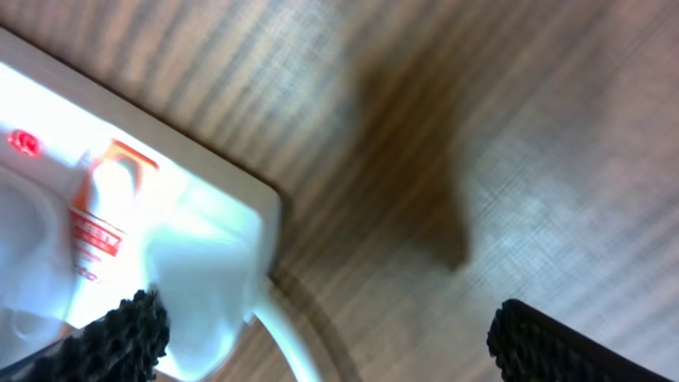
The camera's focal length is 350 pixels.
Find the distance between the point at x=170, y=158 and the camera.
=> Roughly 9.3 cm.
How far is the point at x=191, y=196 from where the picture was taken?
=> Roughly 9.2 cm.
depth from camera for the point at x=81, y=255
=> Roughly 9.4 cm.
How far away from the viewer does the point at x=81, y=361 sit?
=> Roughly 6.4 cm.
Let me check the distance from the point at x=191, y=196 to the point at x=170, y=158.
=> Roughly 1.2 cm.
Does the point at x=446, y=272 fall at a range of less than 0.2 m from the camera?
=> Yes.
